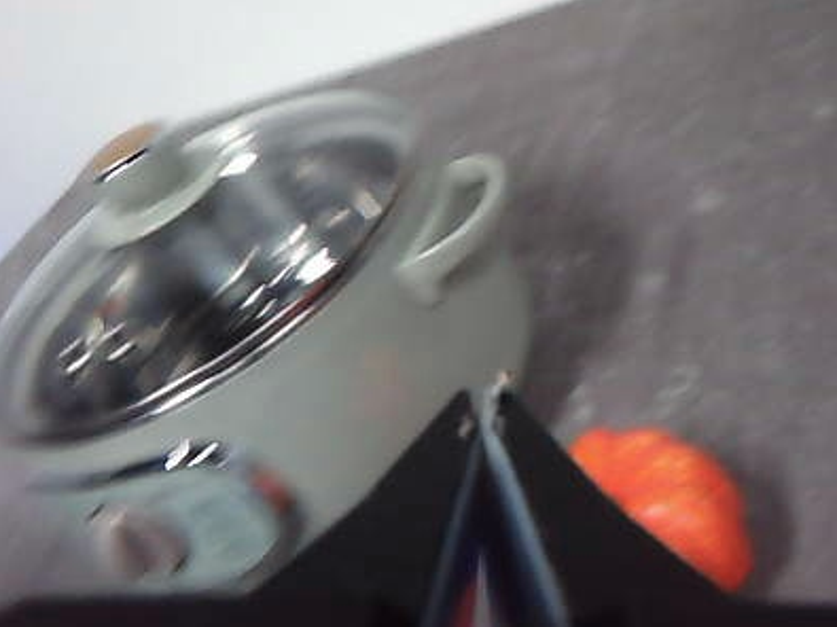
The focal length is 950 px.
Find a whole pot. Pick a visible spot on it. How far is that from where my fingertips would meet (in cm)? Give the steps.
Where the fingertips would meet: pixel (482, 413), depth ≈ 13.4 cm
Whole pot: pixel (191, 329), depth ≈ 45.6 cm
Ahead = object depth - fingertip depth = 45.6 - 13.4 = 32.2 cm
Right of the fingertips ≈ -13.9 cm
Down from the fingertips ≈ 2.2 cm
Total distance = √(ahead² + right² + down²) = √(32.2² + (-13.9)² + 2.2²) = 35.1 cm
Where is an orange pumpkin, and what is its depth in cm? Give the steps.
Position in the image: (670, 486)
Edges: (599, 428), (750, 551)
Span in pixels = √((750 - 599)² + (551 - 428)²) = 195 px
Physical span ≈ 6.8 cm
Depth = focal length × physical span / span in pixels = 950 × 6.8 / 195 = 33.1 cm
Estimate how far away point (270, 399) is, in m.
0.363
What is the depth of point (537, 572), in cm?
8.6
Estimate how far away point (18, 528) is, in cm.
59.6
